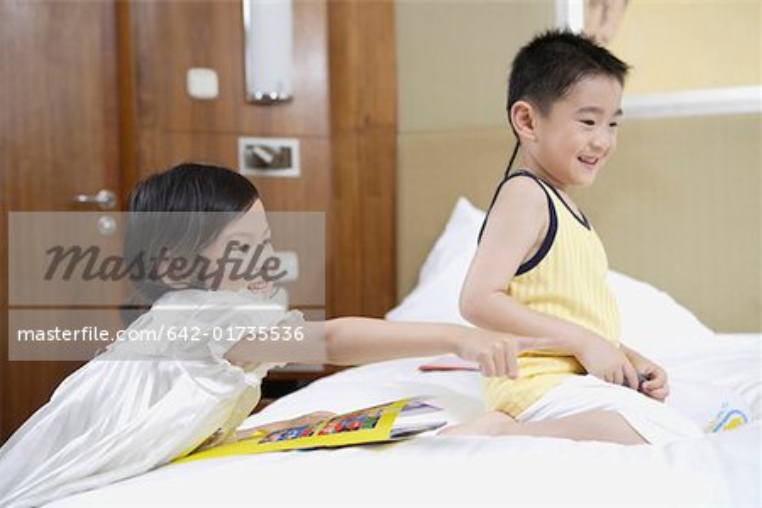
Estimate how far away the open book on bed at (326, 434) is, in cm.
101.6
